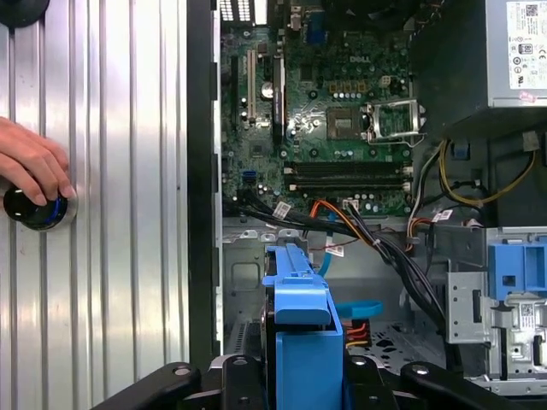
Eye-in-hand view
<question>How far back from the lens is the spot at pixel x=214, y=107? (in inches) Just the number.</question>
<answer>10.9</answer>
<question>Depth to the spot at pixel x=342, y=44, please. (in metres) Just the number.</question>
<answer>0.434</answer>
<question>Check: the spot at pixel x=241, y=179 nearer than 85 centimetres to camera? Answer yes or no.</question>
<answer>yes</answer>
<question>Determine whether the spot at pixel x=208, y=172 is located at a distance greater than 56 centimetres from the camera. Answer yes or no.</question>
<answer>no</answer>
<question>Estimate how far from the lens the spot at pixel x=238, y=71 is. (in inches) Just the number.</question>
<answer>16.8</answer>
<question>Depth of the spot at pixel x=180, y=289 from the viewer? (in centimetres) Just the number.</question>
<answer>44.7</answer>
